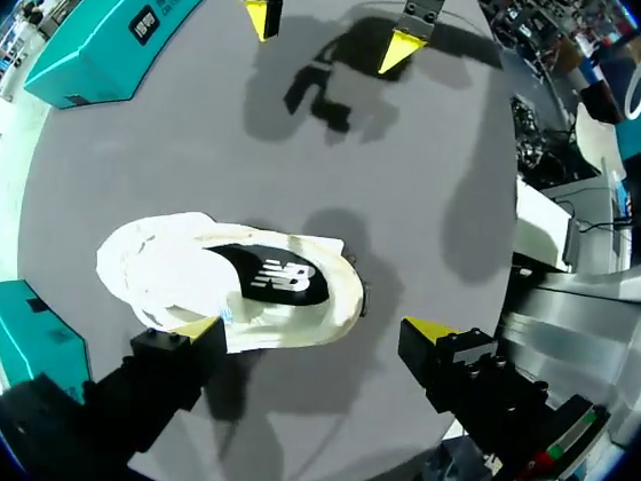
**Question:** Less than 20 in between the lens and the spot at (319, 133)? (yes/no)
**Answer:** yes

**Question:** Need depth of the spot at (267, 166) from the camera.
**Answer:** 25.5 cm

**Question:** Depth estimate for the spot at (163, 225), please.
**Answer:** 20.0 cm

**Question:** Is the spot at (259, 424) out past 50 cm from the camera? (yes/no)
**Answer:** no

